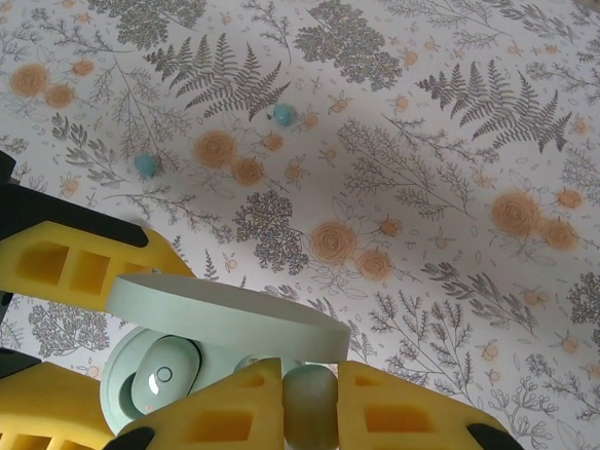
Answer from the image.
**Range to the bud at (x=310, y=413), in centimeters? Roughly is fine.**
I'd estimate 8 centimeters.

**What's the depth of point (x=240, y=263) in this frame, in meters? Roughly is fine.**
0.36 meters from the camera.

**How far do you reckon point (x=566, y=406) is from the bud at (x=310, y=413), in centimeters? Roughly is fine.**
34 centimeters or so.

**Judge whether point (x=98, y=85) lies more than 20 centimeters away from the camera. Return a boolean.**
True

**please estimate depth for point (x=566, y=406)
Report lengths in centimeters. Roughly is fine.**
Approximately 32 centimeters.

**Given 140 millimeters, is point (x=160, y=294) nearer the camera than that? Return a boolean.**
True

